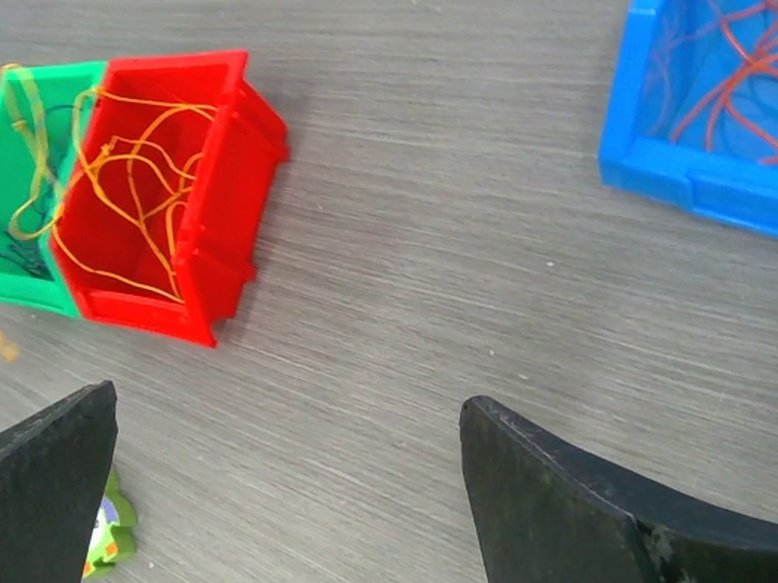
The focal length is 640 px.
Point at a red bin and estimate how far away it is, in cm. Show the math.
Location: (209, 80)
Endpoints: (133, 327), (208, 54)
Apparent span = sqrt((208 - 133)^2 + (327 - 54)^2) = 283 px
Physical span: about 18.6 cm
Depth = focal length * physical span / apparent span = 640 * 18.6 / 283 = 42.1 cm
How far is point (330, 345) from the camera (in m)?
0.402
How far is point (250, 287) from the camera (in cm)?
44.1
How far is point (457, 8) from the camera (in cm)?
41.9
